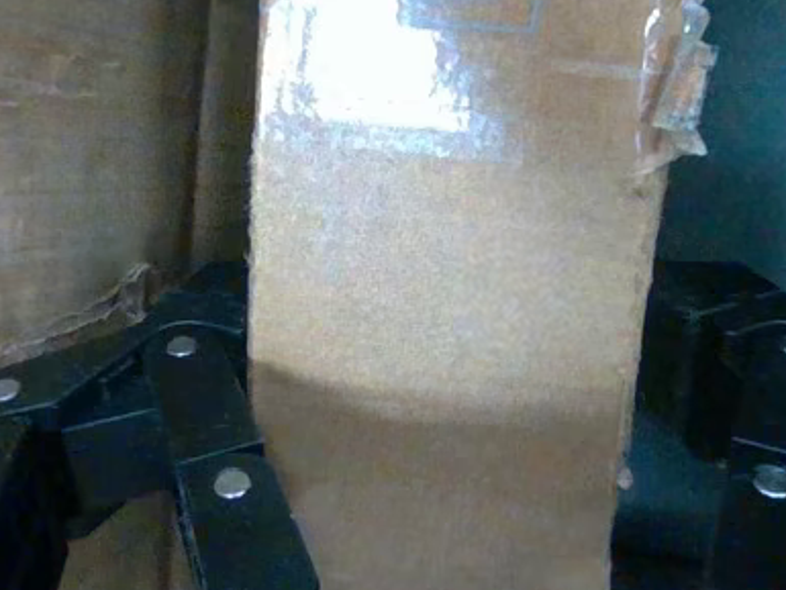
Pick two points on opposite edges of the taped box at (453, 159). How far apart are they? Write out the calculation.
Real size ≈ 5.4 cm
Edge pixels: (253, 151), (665, 169)
Size in the image = √((665 - 253)² + (169 - 151)²) = 412 px
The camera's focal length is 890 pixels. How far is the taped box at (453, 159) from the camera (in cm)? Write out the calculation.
Distance from the camera = focal length × real size / size in the image = 890 × 5.4 / 412 = 11.7 cm
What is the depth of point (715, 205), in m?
0.245
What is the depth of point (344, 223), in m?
0.120
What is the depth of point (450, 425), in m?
0.124
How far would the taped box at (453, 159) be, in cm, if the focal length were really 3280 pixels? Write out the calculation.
Distance from the camera = focal length × real size / size in the image = 3280 × 5.4 / 412 = 43.0 cm
